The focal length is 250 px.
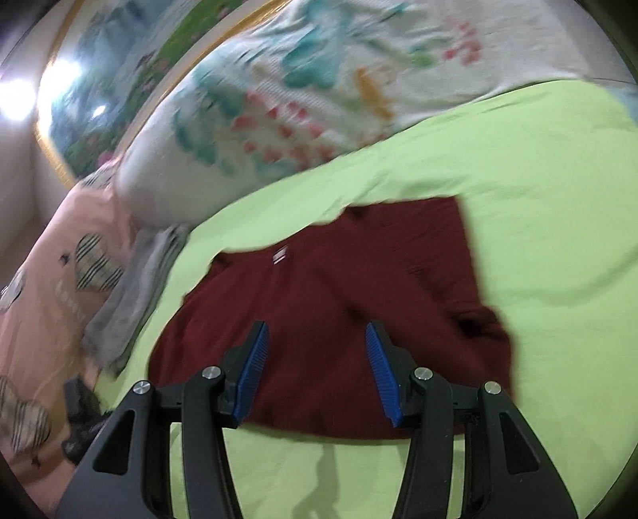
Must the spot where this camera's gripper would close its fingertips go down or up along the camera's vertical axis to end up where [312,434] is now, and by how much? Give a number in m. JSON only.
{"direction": "down", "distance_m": 0.102}

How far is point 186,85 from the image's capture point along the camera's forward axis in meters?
0.414

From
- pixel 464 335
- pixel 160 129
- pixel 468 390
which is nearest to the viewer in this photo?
pixel 468 390

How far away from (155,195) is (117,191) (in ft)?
0.801

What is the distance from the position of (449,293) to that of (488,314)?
0.042 m

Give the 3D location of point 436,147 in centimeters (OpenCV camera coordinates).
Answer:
(19.2, -18.8, 32.7)

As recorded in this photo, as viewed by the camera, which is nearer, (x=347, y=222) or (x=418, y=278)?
(x=418, y=278)

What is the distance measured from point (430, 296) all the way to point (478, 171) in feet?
0.657

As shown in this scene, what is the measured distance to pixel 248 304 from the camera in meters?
0.298

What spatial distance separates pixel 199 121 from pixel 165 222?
38.9cm

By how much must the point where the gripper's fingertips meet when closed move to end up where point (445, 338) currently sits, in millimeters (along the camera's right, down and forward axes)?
(85, 12, 14)

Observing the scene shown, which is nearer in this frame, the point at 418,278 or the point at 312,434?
the point at 312,434

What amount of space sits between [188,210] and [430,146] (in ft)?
2.146

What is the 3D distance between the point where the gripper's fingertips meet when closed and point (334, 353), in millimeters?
75

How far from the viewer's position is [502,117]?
0.279m

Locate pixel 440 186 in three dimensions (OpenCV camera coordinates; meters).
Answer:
(0.160, -0.101, 0.278)

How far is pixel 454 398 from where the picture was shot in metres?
0.064

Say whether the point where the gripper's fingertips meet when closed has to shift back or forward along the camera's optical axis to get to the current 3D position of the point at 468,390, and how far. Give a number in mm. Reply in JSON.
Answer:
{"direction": "back", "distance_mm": 63}

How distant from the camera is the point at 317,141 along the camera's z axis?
47.9 cm

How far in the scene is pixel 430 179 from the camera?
29.2cm

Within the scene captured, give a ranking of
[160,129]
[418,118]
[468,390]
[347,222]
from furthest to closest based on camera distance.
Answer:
[160,129], [418,118], [347,222], [468,390]

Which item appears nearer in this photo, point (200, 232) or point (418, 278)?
point (418, 278)

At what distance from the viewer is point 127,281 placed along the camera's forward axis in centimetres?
65.3

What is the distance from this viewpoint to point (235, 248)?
48.0cm

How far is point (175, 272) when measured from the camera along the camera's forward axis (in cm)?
58.9

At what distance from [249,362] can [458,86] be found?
578mm

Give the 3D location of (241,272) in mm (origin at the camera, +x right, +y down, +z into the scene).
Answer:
(-115, 11, 366)
